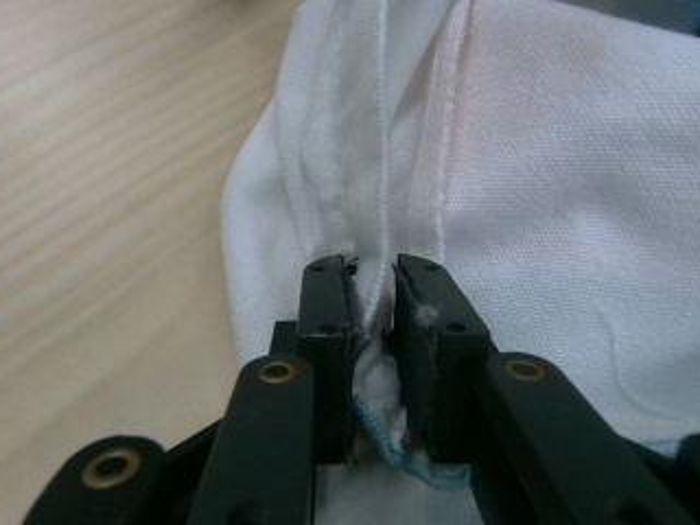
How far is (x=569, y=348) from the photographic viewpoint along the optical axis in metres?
0.114

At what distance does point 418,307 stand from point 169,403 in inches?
2.66

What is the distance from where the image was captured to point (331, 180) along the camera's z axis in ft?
0.363

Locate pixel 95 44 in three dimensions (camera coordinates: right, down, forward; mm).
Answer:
(-93, -79, 169)

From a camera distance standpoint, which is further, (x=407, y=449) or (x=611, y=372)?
(x=611, y=372)

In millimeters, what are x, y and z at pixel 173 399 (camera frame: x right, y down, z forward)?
(-43, 33, 113)

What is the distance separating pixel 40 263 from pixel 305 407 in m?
0.106

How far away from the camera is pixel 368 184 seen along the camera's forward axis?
0.340 ft

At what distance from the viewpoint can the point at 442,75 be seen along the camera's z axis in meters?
0.125

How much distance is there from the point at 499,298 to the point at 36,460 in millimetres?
115

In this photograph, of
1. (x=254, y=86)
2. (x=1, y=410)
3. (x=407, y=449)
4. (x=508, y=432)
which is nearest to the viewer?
(x=508, y=432)

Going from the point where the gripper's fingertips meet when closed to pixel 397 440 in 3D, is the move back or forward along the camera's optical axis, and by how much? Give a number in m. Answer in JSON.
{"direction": "back", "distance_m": 0.026}

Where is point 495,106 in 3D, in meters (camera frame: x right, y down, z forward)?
(0.039, -0.042, 0.128)

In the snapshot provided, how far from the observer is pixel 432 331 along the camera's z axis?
0.079 meters

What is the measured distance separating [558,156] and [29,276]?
0.146 metres

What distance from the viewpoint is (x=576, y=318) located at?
11.8cm

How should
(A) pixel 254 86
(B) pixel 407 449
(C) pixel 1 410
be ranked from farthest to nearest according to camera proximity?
1. (A) pixel 254 86
2. (C) pixel 1 410
3. (B) pixel 407 449

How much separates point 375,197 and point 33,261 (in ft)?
0.324

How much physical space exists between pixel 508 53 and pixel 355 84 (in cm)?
4.7

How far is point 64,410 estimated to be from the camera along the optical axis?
0.111 meters

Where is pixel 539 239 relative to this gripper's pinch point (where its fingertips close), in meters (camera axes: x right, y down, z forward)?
(0.043, -0.013, 0.010)

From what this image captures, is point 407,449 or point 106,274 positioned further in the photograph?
point 106,274

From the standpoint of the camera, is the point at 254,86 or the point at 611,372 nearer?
the point at 611,372

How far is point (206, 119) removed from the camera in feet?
0.501

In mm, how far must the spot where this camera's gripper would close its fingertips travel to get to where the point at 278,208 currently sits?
34

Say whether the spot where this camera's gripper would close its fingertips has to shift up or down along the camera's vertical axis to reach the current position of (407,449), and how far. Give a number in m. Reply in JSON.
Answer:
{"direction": "down", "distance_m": 0.027}

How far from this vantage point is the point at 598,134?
121 millimetres
